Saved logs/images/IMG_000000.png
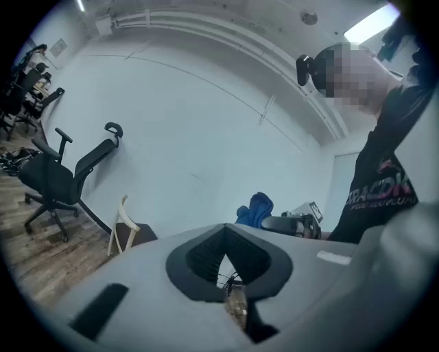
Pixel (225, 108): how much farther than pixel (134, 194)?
247 millimeters
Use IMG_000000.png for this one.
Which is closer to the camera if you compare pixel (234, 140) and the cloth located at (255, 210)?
the cloth located at (255, 210)
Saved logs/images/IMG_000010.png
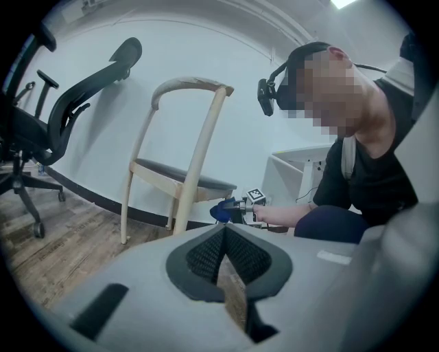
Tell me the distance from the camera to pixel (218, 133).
729 millimeters
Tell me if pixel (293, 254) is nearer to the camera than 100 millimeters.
yes
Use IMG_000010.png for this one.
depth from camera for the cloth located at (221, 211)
426 millimeters
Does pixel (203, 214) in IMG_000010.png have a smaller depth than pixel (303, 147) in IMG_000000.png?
yes
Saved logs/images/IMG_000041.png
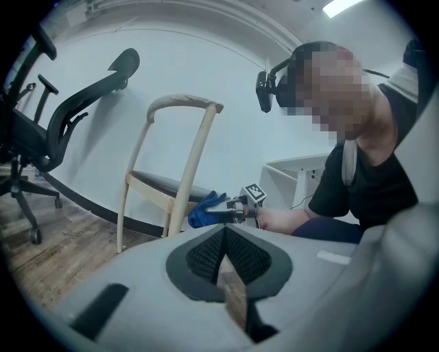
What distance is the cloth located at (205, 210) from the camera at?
263 millimeters
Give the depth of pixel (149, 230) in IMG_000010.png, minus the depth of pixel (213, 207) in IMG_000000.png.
-485 millimeters
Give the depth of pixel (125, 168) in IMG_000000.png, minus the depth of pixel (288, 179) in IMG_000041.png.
-233 millimeters
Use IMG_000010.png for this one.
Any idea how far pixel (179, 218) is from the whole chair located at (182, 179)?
90 millimeters
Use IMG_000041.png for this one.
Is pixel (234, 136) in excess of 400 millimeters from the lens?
yes
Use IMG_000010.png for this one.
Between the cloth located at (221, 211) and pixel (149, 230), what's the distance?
495 millimeters
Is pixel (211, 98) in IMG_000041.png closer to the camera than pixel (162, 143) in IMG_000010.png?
no
